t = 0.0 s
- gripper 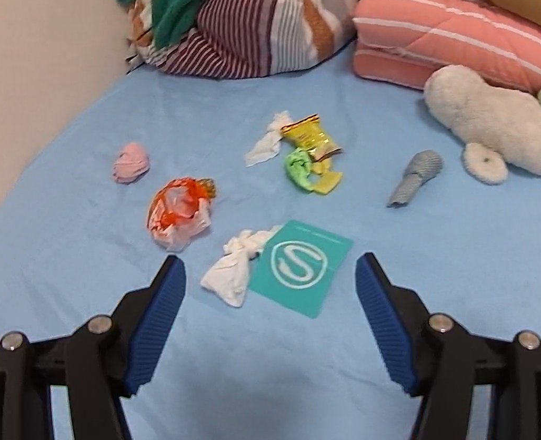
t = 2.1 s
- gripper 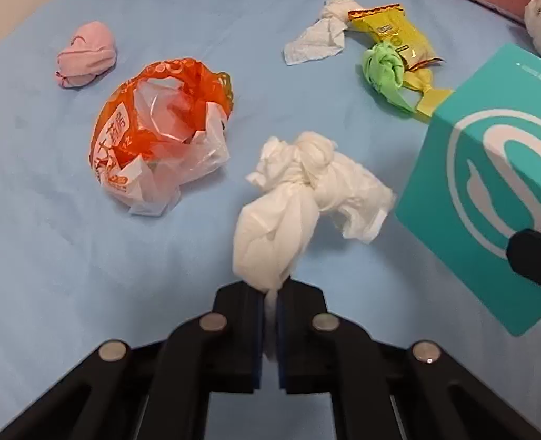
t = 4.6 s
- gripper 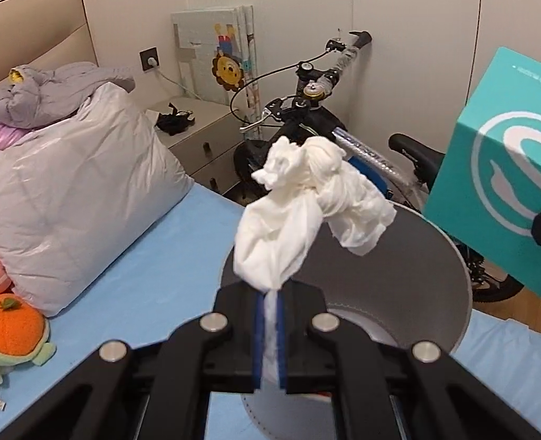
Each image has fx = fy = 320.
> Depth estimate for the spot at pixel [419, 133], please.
It's roughly 965 millimetres from the lens.
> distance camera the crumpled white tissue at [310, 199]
121 millimetres from the camera.
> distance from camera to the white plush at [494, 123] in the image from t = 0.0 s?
Estimated at 395 millimetres.
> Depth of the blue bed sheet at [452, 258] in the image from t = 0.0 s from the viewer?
The camera is 364 millimetres from the blue bed sheet at [452, 258] in the image from t = 0.0 s.
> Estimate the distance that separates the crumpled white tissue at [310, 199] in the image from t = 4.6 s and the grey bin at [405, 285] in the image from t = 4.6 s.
Looks like 305 millimetres.
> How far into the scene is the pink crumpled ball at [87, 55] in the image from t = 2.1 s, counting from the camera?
235 millimetres from the camera.
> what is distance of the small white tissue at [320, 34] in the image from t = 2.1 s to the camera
266 millimetres or so.
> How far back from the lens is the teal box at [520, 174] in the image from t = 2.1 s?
It's about 87 millimetres away.
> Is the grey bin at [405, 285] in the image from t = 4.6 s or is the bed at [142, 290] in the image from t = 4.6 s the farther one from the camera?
The farther one is the bed.
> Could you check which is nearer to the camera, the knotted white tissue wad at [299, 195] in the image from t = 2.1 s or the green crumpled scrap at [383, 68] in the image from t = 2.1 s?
It's the knotted white tissue wad.
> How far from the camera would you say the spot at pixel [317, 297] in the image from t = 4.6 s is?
The depth is 93 millimetres.
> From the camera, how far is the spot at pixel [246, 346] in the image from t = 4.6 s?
78 millimetres or so.
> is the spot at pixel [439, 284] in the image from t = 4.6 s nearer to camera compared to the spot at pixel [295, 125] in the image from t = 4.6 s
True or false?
true
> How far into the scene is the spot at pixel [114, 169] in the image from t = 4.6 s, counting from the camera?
That's 593 millimetres.
